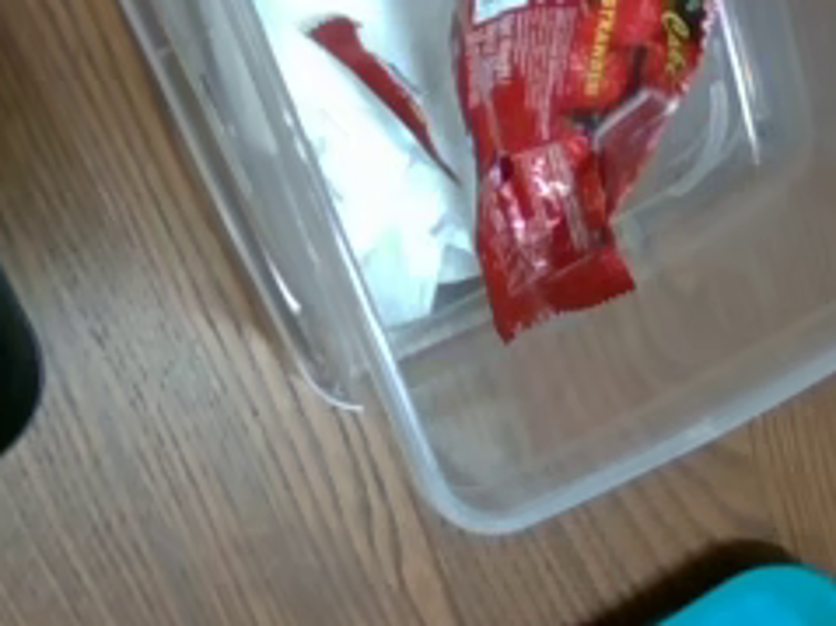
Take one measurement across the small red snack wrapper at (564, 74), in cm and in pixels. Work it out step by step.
Actual size ~ 6.1 cm
Endpoints: (456, 63), (685, 88)
Apparent size = sqrt((685 - 456)**2 + (88 - 63)**2) = 230 px
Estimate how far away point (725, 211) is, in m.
0.369
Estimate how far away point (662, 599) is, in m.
0.405
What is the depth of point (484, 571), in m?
0.376
